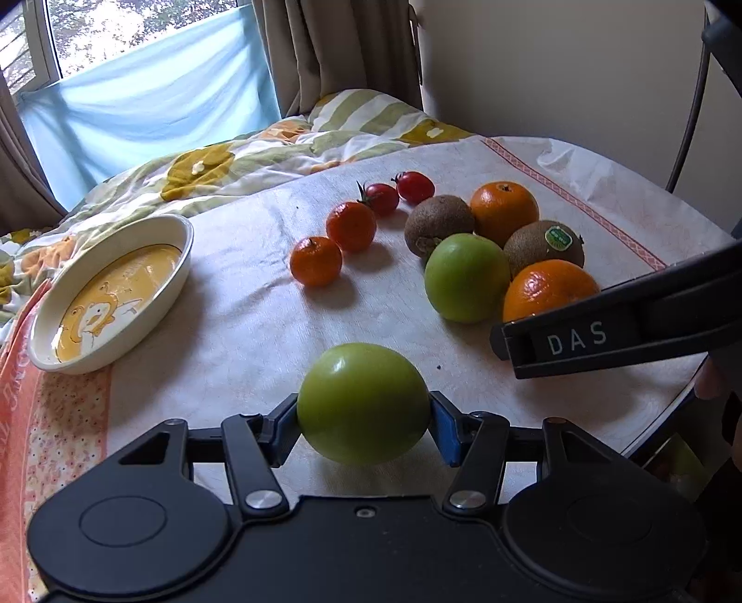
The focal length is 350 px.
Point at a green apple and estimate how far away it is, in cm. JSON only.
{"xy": [364, 405], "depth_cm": 11.6}
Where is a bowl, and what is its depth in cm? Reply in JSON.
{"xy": [111, 296], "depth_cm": 27.0}
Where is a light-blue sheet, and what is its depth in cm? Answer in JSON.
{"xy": [197, 86], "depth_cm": 109.6}
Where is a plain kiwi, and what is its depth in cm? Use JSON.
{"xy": [441, 216], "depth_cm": 23.0}
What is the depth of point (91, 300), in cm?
27.3
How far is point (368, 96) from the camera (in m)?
1.000
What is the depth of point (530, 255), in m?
0.204
